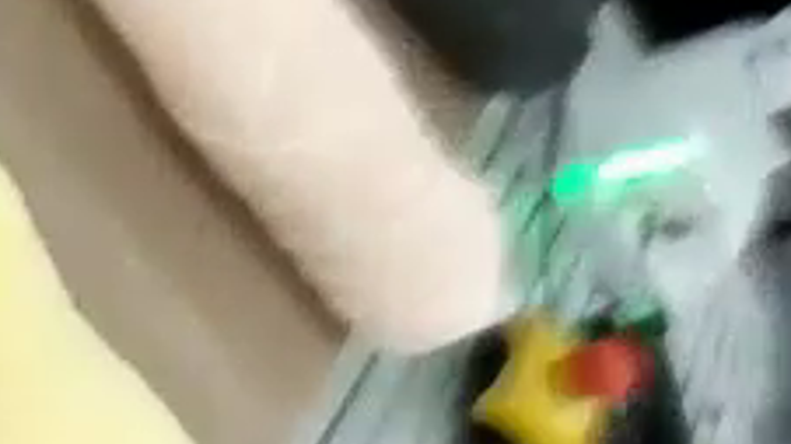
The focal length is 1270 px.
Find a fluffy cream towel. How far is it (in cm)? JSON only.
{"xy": [260, 61], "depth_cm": 45.0}
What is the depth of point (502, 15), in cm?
58.5
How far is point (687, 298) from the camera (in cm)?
98.3
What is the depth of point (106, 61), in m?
0.473
